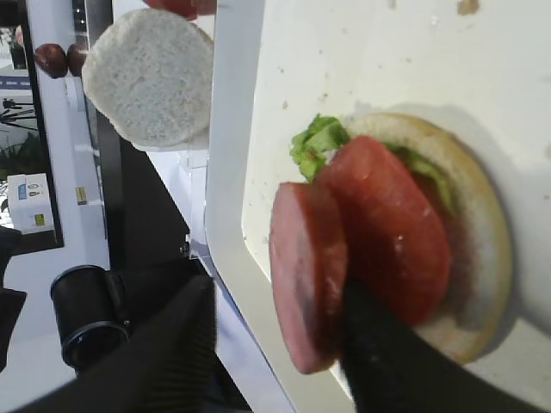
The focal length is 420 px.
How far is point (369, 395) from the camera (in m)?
0.090
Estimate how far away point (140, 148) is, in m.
0.295
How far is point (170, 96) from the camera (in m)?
0.269
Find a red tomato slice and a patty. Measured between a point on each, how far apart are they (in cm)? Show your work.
Red tomato slice: at (387, 233), depth ≈ 12.5 cm
Patty: at (309, 285), depth ≈ 11.0 cm
Gap across the image ≈ 2.7 cm
Depth gap = 12.5 - 11.0 = 1.5 cm
Total distance = √(gap across the image² + depth gap²) = √(2.7² + 1.5²) = 3.1 cm
